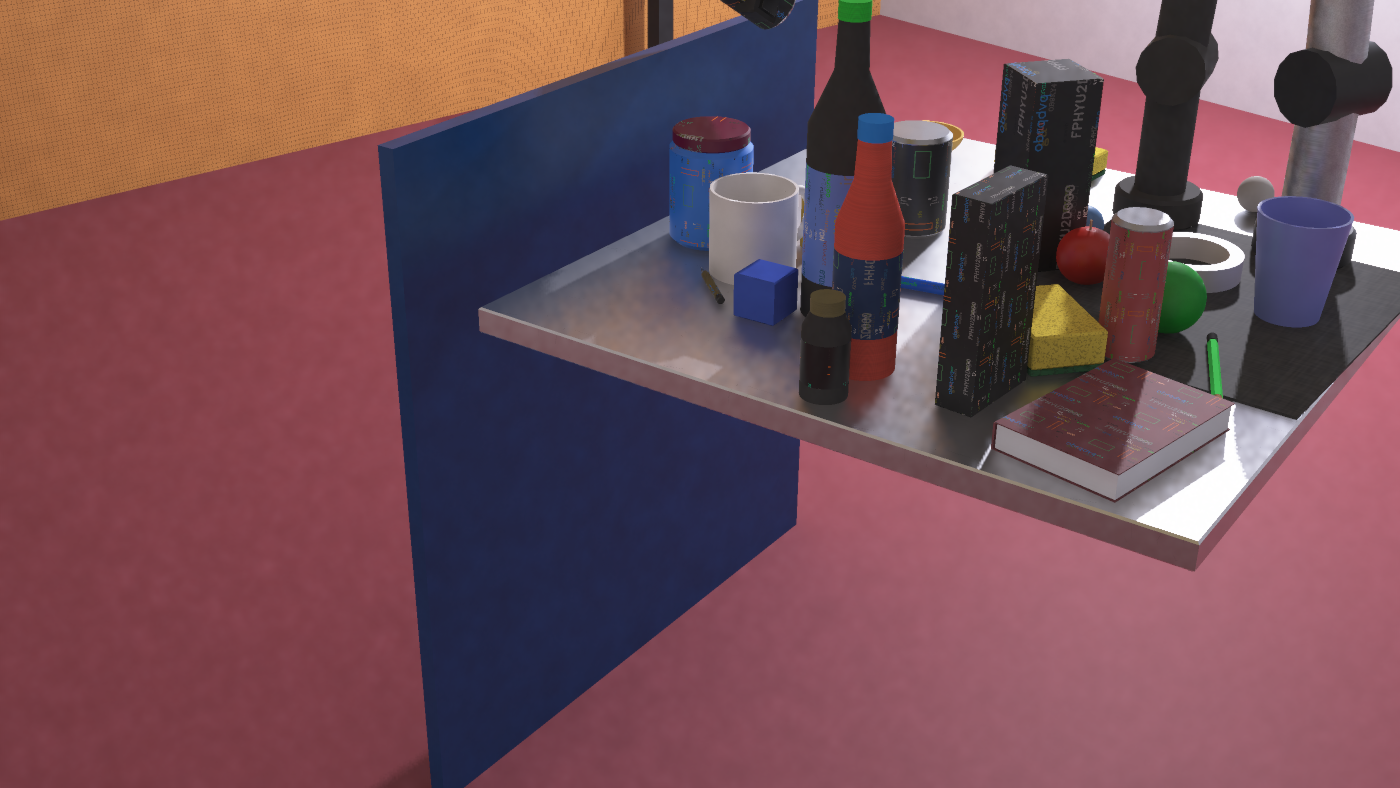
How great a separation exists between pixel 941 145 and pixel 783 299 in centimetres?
28.7

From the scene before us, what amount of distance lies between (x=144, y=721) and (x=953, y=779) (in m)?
1.002

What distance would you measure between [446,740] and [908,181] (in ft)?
2.697

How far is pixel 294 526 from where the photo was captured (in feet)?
8.107

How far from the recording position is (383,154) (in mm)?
1576

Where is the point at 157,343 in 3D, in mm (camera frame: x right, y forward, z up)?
(-997, 3031, 93)

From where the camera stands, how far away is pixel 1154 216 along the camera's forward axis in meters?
1.445

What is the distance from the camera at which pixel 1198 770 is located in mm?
1994

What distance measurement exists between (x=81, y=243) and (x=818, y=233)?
239.5cm

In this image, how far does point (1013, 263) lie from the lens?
1.373 m

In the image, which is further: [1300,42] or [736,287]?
[1300,42]

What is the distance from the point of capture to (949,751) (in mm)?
2022

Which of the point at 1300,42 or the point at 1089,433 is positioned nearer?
the point at 1089,433

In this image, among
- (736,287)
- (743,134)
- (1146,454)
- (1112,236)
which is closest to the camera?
(1146,454)

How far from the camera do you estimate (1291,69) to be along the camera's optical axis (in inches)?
64.11

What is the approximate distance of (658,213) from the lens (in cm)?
196.1

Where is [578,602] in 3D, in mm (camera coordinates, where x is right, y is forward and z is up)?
(-151, 2050, -259)

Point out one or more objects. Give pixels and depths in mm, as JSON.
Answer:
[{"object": "ball", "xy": [1254, 192], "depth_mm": 1818}, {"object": "cup", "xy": [1297, 257], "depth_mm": 1522}]
